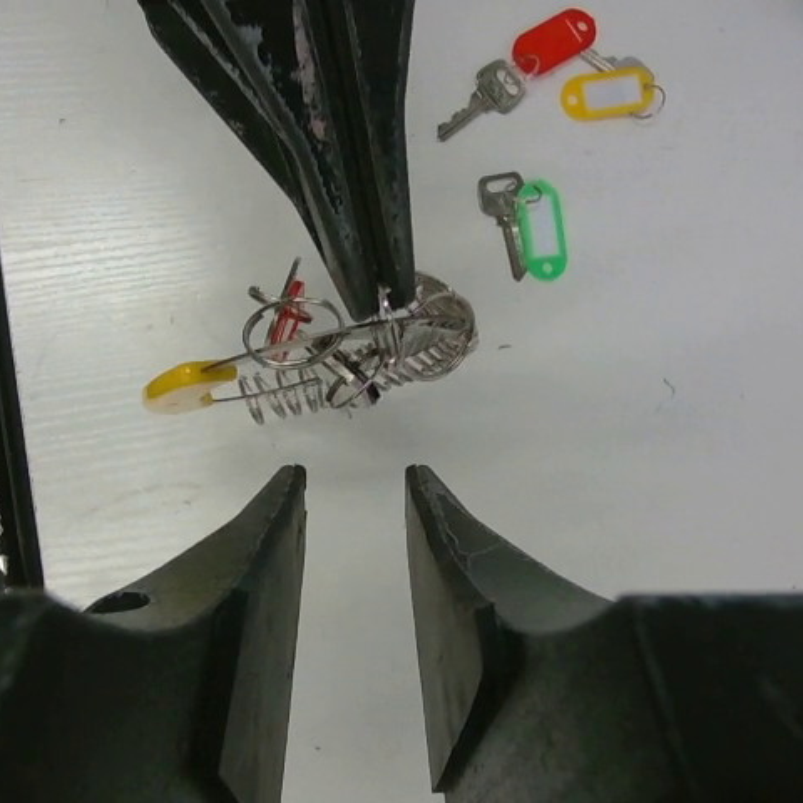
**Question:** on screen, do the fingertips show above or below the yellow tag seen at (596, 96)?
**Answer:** below

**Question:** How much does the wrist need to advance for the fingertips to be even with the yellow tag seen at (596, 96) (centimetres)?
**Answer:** 24.2

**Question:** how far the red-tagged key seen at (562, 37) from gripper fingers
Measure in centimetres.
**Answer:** 27.9

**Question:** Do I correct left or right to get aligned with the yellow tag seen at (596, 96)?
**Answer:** right

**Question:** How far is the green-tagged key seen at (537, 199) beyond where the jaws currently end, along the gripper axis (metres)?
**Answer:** 0.196

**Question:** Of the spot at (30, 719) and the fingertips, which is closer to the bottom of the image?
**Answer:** the spot at (30, 719)

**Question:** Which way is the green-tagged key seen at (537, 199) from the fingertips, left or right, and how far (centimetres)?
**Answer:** right 8.7

